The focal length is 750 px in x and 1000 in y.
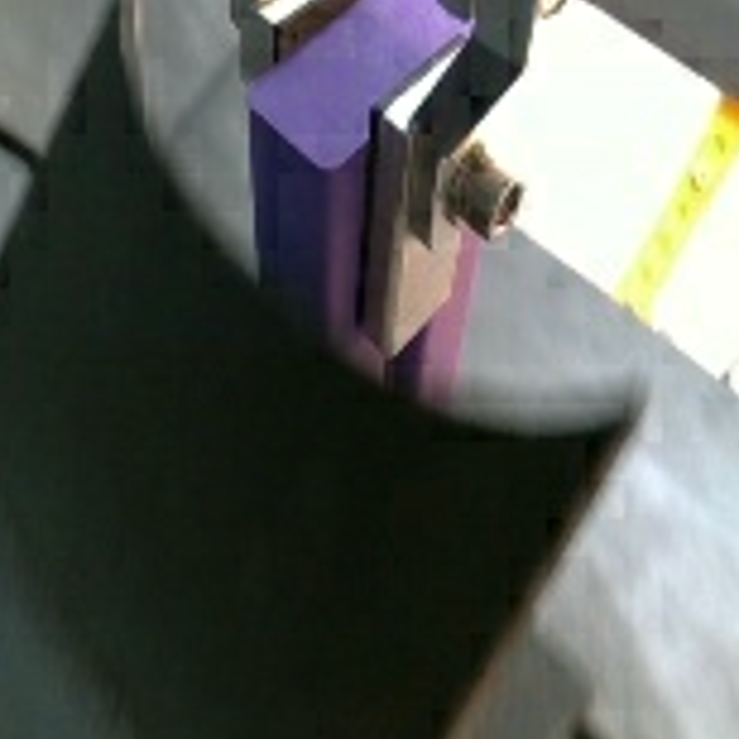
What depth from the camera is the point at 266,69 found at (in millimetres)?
130

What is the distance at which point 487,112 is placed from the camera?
10.7cm

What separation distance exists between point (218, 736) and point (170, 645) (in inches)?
0.56

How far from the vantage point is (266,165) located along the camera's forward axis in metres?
0.123

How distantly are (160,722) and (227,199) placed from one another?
1.299 ft

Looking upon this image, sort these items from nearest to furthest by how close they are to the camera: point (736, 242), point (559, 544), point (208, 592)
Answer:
point (559, 544) < point (208, 592) < point (736, 242)

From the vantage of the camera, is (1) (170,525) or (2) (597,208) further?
(2) (597,208)

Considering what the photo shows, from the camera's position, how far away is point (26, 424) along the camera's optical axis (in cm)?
14.1

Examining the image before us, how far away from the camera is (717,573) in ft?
1.136

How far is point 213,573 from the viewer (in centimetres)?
11.5

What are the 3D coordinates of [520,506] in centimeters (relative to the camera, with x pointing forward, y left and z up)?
(9.7, -1.9, -1.3)

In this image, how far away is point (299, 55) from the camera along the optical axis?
0.129 meters

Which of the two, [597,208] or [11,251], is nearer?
[11,251]

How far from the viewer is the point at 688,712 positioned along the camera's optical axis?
305 millimetres

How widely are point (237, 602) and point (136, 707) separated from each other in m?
0.023

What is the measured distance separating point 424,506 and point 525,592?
0.016m

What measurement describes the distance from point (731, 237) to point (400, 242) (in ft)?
1.580

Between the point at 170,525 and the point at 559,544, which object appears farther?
the point at 170,525

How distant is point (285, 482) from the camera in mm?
112

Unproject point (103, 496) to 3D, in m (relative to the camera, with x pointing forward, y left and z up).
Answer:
(0.129, 0.047, -0.017)

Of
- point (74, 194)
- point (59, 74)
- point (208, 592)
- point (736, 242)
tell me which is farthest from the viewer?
point (736, 242)

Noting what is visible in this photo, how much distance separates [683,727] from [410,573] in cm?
24.7

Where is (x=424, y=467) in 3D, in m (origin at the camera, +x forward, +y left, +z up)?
(0.103, -0.007, -0.010)
